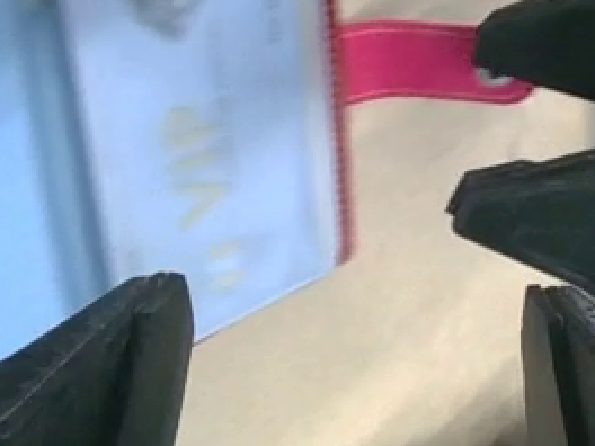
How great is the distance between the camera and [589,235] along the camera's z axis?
0.181 meters

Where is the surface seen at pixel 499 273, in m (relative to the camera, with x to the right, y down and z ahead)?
(0.070, 0.017, 0.332)

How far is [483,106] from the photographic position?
302mm

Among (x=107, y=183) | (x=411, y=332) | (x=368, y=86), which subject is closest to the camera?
(x=107, y=183)

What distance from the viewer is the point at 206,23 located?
0.665 feet

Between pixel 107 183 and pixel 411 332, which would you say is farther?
pixel 411 332

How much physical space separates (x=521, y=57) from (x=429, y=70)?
0.048 metres

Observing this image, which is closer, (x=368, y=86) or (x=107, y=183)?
(x=107, y=183)

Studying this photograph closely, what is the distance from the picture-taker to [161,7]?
0.194 meters

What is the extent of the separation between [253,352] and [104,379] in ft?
0.485

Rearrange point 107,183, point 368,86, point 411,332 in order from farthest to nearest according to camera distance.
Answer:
point 411,332 > point 368,86 > point 107,183

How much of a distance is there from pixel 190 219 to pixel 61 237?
30 mm

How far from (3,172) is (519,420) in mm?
245

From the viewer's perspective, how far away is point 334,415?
0.940 ft

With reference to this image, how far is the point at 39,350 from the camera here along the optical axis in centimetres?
11.2

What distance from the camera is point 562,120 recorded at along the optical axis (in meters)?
0.338

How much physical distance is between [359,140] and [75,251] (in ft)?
0.306

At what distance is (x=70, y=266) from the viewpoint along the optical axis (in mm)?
199

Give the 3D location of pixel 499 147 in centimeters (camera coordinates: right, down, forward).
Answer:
(6.7, -2.5, 31.3)

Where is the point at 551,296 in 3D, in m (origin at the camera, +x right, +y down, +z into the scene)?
(0.035, 0.010, 0.130)

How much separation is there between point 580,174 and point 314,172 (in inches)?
3.12

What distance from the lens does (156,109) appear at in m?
0.200
